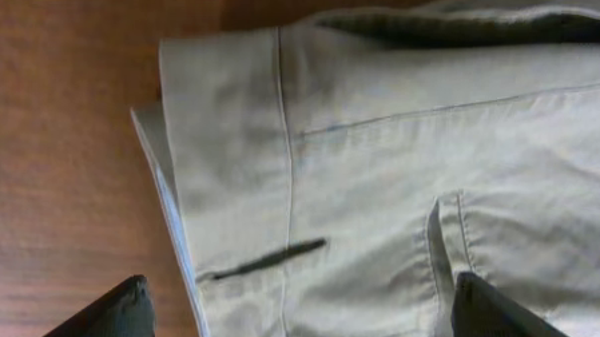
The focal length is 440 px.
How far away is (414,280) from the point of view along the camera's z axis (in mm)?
210

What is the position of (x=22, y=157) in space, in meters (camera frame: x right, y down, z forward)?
(-0.107, -0.004, 0.167)

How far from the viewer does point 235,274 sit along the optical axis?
0.613ft

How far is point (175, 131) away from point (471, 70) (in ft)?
0.397

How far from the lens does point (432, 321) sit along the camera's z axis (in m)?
0.217

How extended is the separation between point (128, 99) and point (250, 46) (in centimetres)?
5.2

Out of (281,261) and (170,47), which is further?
(281,261)

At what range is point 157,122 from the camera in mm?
166

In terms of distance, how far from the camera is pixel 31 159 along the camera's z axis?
0.168 m

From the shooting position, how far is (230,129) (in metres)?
0.165

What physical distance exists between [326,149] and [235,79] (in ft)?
0.145

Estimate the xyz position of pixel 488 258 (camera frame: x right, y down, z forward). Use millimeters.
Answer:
(94, 45, 217)

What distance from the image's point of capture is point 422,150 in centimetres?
18.6

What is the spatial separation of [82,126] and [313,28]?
9.8 cm

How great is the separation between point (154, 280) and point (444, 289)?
135 millimetres

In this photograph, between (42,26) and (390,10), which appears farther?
(390,10)

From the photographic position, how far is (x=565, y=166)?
0.215 meters

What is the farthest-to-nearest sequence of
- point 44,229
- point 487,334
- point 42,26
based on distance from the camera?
point 44,229 → point 42,26 → point 487,334

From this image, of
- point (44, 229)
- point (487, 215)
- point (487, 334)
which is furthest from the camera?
point (487, 215)

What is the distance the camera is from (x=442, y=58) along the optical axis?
6.87 inches

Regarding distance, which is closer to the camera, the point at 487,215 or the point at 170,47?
the point at 170,47

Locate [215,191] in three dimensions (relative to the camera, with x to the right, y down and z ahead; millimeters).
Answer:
(-33, 9, 170)

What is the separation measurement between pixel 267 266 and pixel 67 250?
82 mm
